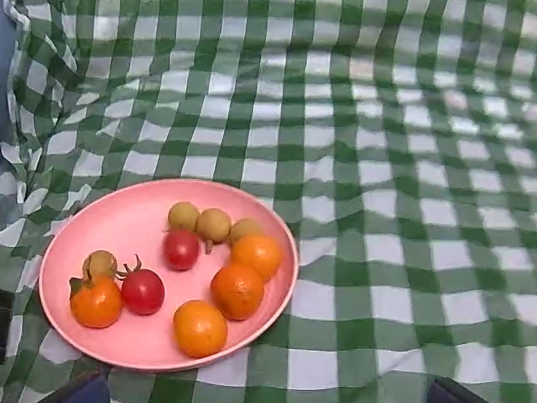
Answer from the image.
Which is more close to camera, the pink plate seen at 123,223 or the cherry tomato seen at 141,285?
cherry tomato
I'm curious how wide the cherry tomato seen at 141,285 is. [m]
0.032
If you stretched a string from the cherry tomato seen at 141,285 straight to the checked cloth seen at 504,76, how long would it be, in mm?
600
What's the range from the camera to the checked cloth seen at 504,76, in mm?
626
